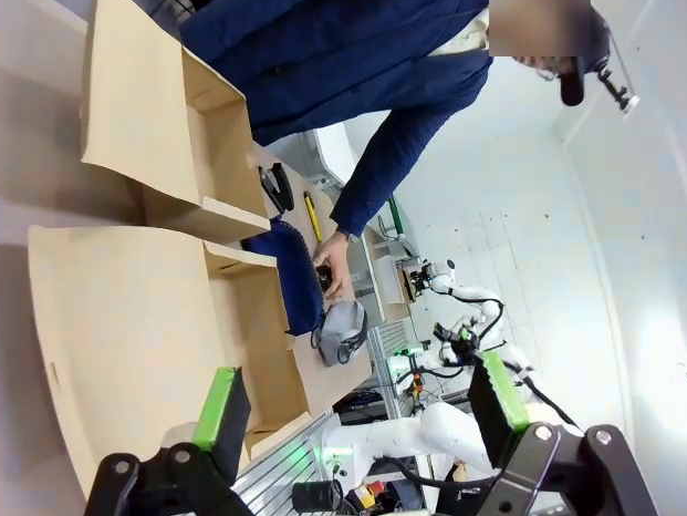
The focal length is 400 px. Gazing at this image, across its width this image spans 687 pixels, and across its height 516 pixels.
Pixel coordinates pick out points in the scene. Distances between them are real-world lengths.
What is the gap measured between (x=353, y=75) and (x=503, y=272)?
319.8 cm

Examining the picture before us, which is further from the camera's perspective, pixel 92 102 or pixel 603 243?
pixel 603 243

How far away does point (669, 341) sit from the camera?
7.602 ft

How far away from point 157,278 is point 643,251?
3.415 m

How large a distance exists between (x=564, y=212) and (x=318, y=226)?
3228 mm

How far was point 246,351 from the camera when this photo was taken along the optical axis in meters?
0.589

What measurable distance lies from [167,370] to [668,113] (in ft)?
10.052

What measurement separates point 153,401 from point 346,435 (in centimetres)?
84.7

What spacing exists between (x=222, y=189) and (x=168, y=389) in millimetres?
385

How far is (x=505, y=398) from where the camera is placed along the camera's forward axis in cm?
10.7

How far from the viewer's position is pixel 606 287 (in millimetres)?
3150

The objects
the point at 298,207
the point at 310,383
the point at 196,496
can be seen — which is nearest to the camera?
the point at 196,496

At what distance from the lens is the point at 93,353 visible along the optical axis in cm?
25.3

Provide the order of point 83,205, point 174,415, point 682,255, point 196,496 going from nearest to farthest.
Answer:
1. point 196,496
2. point 174,415
3. point 83,205
4. point 682,255

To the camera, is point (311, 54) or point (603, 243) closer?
point (311, 54)

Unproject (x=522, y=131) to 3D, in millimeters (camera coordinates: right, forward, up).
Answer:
(1773, 3574, 1258)

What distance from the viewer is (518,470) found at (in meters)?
0.076

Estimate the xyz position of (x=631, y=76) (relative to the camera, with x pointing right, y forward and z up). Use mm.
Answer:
(2143, 2223, 1358)

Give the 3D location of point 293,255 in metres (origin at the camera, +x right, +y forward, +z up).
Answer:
(-0.092, 0.737, 0.005)

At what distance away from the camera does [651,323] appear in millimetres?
2563

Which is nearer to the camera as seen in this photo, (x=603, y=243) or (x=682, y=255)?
(x=682, y=255)

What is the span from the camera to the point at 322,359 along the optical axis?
86.2 centimetres

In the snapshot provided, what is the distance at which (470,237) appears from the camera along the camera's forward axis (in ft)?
11.931
